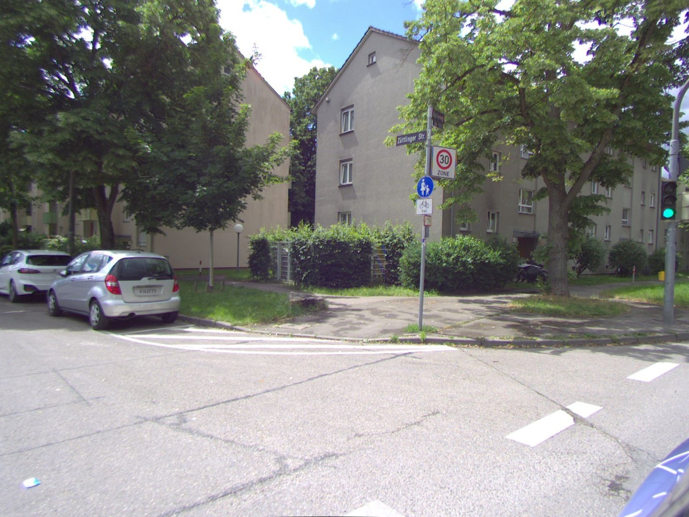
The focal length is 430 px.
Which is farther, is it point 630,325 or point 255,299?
point 255,299

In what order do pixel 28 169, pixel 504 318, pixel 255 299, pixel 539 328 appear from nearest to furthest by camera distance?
pixel 539 328
pixel 504 318
pixel 255 299
pixel 28 169

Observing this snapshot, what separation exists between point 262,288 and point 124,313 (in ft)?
19.5

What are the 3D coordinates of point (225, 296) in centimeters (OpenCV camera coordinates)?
(-328, 101, 1167)

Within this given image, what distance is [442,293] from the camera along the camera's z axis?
49.3ft

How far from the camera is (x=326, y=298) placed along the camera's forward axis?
12966mm

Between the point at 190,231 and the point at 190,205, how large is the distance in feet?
50.3

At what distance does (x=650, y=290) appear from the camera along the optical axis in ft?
52.8

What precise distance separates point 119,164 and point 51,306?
5.23 meters

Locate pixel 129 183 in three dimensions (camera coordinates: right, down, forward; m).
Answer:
(-7.29, -2.44, 14.22)

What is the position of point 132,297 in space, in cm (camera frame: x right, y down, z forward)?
(-434, 78, 860)

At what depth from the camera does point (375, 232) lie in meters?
19.5

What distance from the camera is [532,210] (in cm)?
2320

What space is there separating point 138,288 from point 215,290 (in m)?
4.78

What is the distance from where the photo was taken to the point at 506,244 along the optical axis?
56.7ft

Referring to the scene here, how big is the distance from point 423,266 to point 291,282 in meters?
5.07

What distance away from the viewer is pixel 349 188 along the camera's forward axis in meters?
22.9

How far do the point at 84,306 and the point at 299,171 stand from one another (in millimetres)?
31763

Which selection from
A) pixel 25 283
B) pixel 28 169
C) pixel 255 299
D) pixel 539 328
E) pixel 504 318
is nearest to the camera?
pixel 539 328

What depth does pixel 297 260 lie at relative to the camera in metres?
16.2

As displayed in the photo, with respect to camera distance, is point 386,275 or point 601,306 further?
point 386,275

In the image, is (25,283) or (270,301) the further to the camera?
(25,283)

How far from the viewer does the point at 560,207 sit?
13061 millimetres
